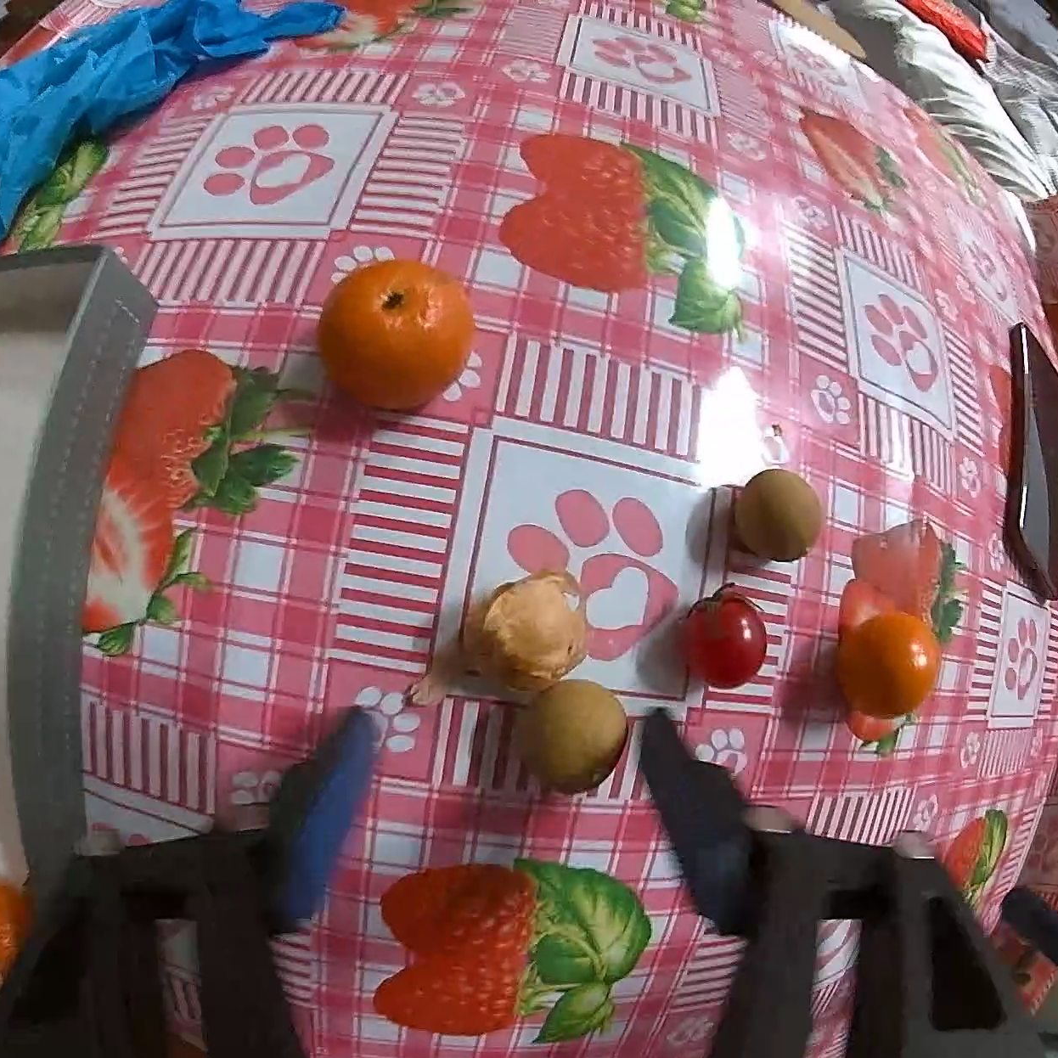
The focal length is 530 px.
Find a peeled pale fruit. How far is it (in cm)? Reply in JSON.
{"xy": [524, 636], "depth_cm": 11.2}
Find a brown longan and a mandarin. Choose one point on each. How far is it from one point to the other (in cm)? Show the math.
Brown longan: at (573, 736), depth ≈ 11.2 cm
Mandarin: at (396, 334), depth ≈ 10.3 cm
Difference across the image ≈ 9.6 cm
Depth difference = 11.2 - 10.3 = 0.9 cm
Total distance = √(difference across the image² + depth difference²) = √(9.6² + 0.9²) = 9.6 cm
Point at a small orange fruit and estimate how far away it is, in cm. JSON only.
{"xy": [888, 665], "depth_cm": 12.3}
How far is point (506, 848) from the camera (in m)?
0.13
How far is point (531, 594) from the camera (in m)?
0.11
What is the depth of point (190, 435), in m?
0.12
